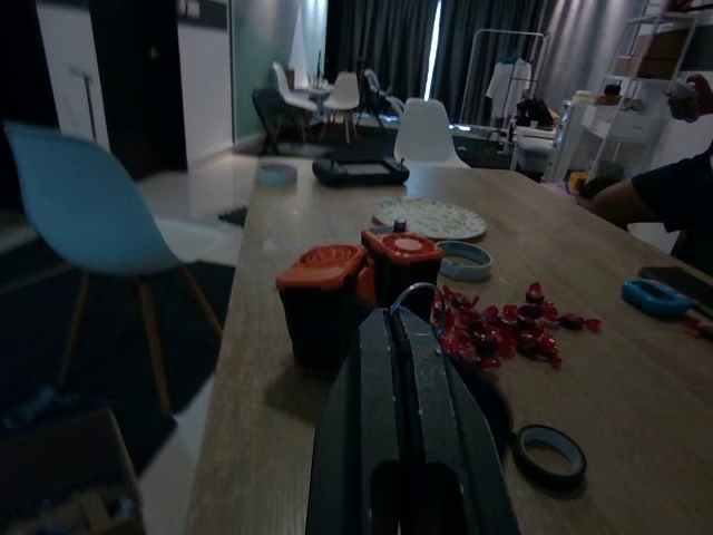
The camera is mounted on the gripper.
[request] which of the point at (540, 273) and the point at (331, 420) does the camera see from farther away
a: the point at (540, 273) b: the point at (331, 420)
[reply] a
[request] If you measured straight from the point at (422, 391) to the point at (279, 427) with a ruler, what would you get?
a: 18.7 centimetres b: 27.7 centimetres
[reply] b
[request] Estimate the extra distance from the camera to the point at (279, 427) compared with the point at (422, 391).
a: 6.5 centimetres b: 3.3 centimetres c: 25.2 centimetres d: 12.8 centimetres
[reply] c
[request] So how far away from us is the point at (267, 498) in this picture?
a: 8.6 centimetres b: 49.1 centimetres c: 27.5 centimetres d: 15.4 centimetres
[reply] c
[request] What depth would a depth sensor at the camera report for the point at (646, 409)?
a: 64.4 centimetres b: 38.0 centimetres
[reply] b
[request] If I'm looking through this camera, how far away is the point at (491, 467)?
a: 9.4 centimetres b: 3.3 centimetres c: 4.7 centimetres d: 6.6 centimetres
[reply] d
